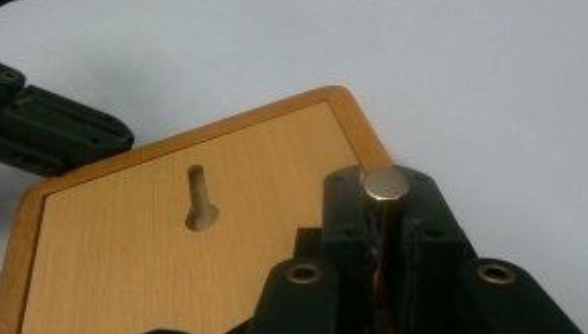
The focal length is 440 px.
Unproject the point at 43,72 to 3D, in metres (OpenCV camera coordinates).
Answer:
(-0.159, -0.060, 0.297)

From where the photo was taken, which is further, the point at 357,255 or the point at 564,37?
the point at 564,37

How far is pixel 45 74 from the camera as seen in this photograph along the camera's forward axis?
0.966 feet

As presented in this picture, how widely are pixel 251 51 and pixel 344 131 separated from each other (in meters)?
0.14

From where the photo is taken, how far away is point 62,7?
0.37 metres

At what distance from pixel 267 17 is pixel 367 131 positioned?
0.607 ft

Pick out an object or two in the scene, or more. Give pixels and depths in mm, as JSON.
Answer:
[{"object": "small metal pin", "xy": [387, 184], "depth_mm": 90}, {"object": "board", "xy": [165, 286], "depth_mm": 106}]

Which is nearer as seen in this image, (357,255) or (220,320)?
(357,255)

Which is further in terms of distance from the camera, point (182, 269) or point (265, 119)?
point (265, 119)

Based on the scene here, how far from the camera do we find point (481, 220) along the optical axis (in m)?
0.16

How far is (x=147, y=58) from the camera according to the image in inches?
11.31

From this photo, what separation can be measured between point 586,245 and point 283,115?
115 millimetres

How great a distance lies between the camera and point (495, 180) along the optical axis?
0.561 feet

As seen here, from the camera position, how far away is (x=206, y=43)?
287 millimetres

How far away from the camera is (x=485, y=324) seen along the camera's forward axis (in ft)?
0.19

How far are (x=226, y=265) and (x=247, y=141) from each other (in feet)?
0.19

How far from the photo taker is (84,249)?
125mm

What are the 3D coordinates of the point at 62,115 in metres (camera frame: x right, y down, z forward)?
(-0.084, -0.019, 0.168)
